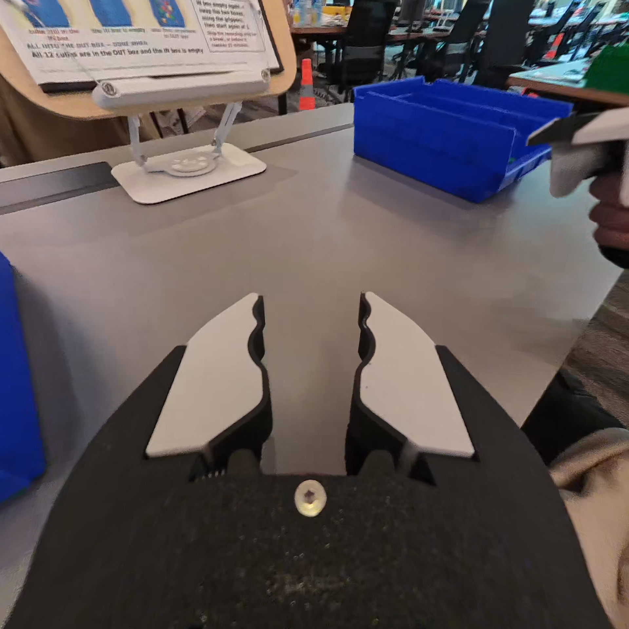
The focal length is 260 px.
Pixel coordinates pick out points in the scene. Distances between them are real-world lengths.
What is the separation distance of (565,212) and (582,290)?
0.620 ft

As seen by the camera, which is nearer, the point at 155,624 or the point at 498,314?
the point at 155,624

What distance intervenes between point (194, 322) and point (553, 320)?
0.348m

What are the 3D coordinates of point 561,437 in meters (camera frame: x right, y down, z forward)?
(0.308, 0.153, 0.329)

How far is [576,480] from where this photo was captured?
0.905ft

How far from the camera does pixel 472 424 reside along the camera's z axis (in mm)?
66

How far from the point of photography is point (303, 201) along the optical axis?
1.321ft

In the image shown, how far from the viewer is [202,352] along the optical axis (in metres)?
0.088

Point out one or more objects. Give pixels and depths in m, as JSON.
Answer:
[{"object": "grey table", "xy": [306, 238], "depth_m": 0.340}]

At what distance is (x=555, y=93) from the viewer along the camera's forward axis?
1.209 meters

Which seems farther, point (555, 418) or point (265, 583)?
point (555, 418)

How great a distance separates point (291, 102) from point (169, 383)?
4.495m

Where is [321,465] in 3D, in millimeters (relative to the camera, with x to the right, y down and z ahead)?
(5, 100, 174)

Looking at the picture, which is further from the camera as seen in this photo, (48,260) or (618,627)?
(48,260)

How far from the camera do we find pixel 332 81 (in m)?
2.585

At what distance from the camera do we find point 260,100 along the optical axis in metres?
3.581

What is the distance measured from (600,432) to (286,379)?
412 millimetres

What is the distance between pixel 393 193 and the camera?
0.426 m
